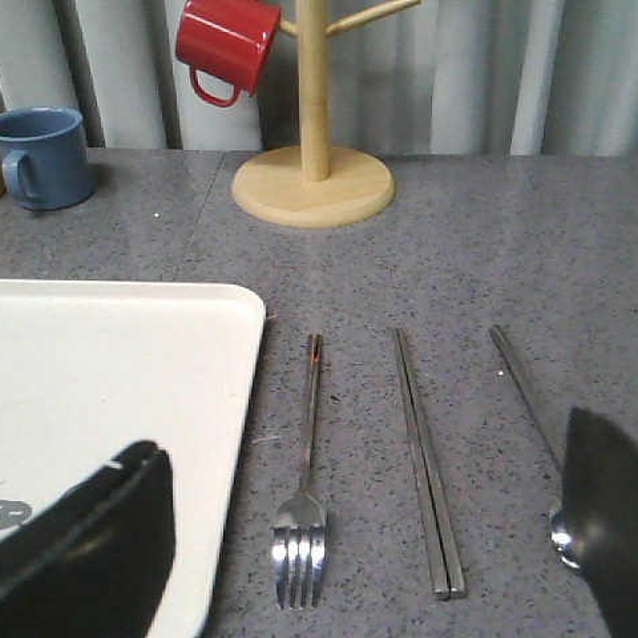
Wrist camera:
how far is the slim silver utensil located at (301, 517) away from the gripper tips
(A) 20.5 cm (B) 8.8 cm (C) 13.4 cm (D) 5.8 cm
A

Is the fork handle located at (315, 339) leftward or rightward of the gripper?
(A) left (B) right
A

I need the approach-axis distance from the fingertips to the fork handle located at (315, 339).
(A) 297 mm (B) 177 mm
A

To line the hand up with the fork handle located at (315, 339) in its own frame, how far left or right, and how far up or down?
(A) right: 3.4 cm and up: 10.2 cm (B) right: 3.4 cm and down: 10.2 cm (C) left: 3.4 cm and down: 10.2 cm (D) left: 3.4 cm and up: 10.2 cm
C

